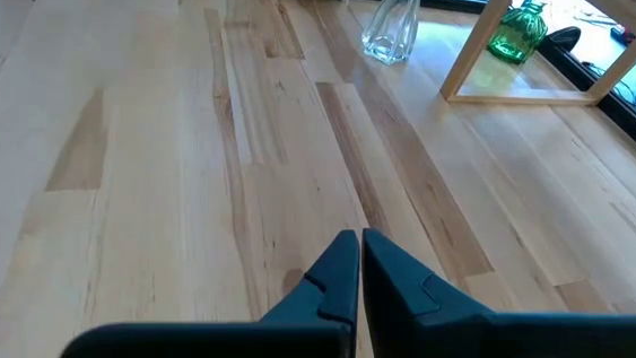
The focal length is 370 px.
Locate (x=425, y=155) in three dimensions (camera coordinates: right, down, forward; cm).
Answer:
(10.2, -2.2, 34.5)

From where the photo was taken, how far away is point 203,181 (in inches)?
10.57

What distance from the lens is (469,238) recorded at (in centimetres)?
28.8

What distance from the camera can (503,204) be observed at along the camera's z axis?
323 mm

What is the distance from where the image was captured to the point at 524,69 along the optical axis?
20.54 inches

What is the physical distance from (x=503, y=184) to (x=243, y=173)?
0.787 feet

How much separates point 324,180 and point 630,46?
1.431ft

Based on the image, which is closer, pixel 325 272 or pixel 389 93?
pixel 325 272

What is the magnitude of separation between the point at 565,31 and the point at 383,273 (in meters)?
0.67

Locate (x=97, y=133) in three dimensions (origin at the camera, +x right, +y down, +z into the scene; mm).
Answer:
(-165, -34, 275)

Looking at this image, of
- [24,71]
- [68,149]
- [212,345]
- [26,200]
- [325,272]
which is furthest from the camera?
[24,71]

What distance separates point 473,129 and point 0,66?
0.44 m

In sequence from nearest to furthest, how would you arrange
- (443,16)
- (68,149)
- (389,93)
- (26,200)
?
(26,200)
(68,149)
(389,93)
(443,16)

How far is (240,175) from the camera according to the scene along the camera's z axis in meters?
0.28

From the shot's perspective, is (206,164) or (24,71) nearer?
(206,164)

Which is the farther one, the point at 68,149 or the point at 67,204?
the point at 68,149

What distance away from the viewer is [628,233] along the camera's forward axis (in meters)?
0.34

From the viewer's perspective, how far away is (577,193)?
359 millimetres

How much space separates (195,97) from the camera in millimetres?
327

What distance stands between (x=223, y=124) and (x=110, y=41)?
0.15 metres

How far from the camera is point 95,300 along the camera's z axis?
0.20 meters

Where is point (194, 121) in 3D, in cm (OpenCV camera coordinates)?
(-10.3, -4.8, 30.7)

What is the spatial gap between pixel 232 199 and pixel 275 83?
0.15 metres
